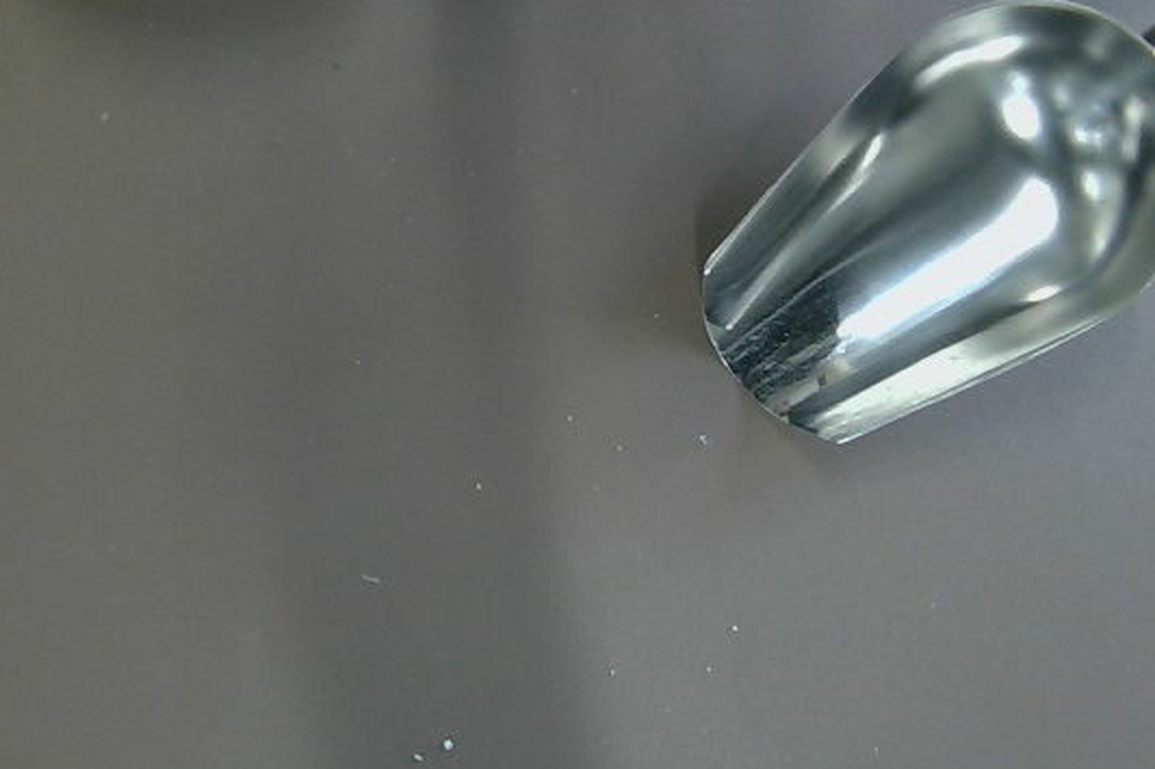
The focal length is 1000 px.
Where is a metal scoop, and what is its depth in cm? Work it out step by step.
Pixel: (952, 219)
Edges: (938, 25), (1152, 281)
Apparent size = √((1152 − 938)² + (281 − 25)²) = 334 px
True size ≈ 9.6 cm
Depth = focal length × true size / apparent size = 1000 × 9.6 / 334 = 28.7 cm
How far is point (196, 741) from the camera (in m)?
0.331
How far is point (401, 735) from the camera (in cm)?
33.0
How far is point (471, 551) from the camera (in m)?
0.328
